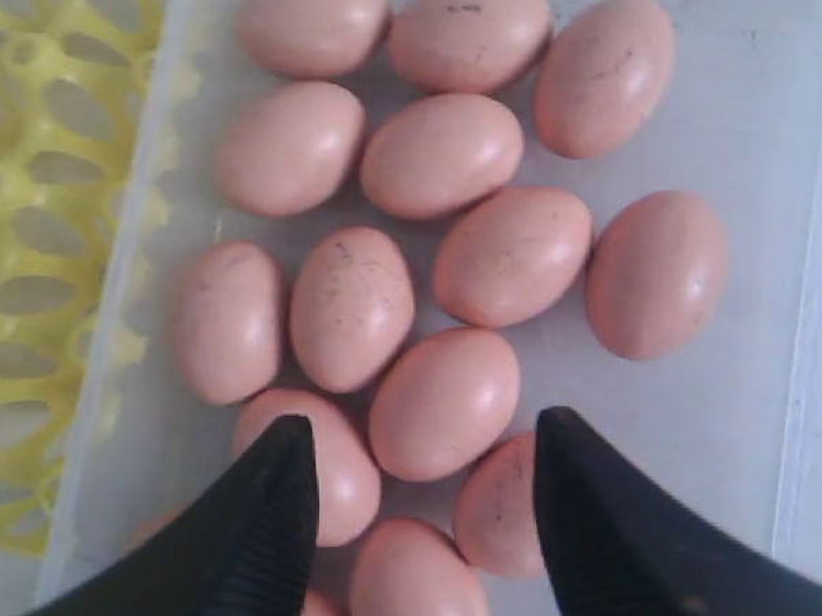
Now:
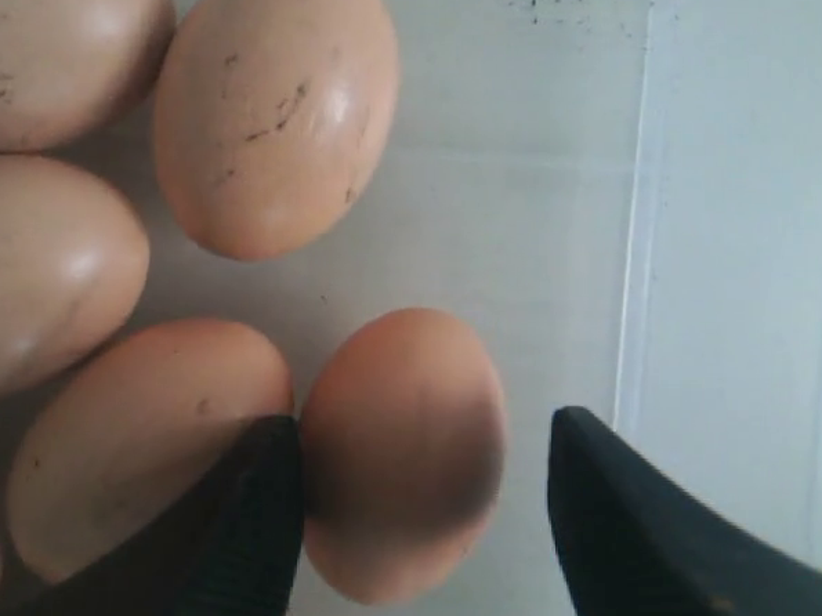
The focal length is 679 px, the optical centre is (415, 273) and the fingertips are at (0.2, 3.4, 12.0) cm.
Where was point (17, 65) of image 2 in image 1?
[488, 43]
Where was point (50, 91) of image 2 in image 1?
[495, 60]
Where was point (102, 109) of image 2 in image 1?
[513, 74]
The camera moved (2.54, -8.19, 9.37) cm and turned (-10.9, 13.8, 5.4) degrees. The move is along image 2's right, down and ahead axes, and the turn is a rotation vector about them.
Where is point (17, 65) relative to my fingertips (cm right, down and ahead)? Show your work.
Same point in image 1: (488, 43)
Lens distortion: small
Corrected for the turn = (488, 43) rotated by (10.9, -13.8, -5.4) degrees = (292, -114)
Shift in x = 292 - 17 = 275 px
Pixels from centre = 292 - 415 = -123 px
Depth = (focal length * move right - pixels from centre * move ahead) / shift = (679 * 2.54 - (-123) * 9.37) / 275 = (1724.66 - (-1152.51)) / 275 = 2877.17 / 275 = 10.5 cm
Right of the camera = (x - centre x) * depth / focal length = (17 - 415) * 10.5 / 679 = -6.2 cm
Down from the camera = (y - centre y) * depth / focal length = (65 - 273) * 10.5 / 679 = -3.2 cm
Offset = (right, down, depth) - fingertips = (-6.2, -3.2, 10.5) - (0.2, 3.4, 12.0) = (-6.4, -6.6, -1.5) cm
Between the fingers? no
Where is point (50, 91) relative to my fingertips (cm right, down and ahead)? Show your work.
Same point in image 1: (495, 60)
Lens distortion: small
Corrected for the turn = (495, 60) rotated by (10.9, -13.8, -5.4) degrees = (301, -94)
Shift in x = 301 - 50 = 251 px
Pixels from centre = 301 - 415 = -114 px
Depth = (focal length * move right - pixels from centre * move ahead) / shift = (679 * 2.54 - (-114) * 9.37) / 251 = (1724.66 - (-1068.18)) / 251 = 2792.84 / 251 = 11.1 cm
Right of the camera = (x - centre x) * depth / focal length = (50 - 415) * 11.1 / 679 = -6.0 cm
Down from the camera = (y - centre y) * depth / focal length = (91 - 273) * 11.1 / 679 = -3.0 cm
Offset = (right, down, depth) - fingertips = (-6.0, -3.0, 11.1) - (0.2, 3.4, 12.0) = (-6.2, -6.4, -0.9) cm
Between the fingers? no
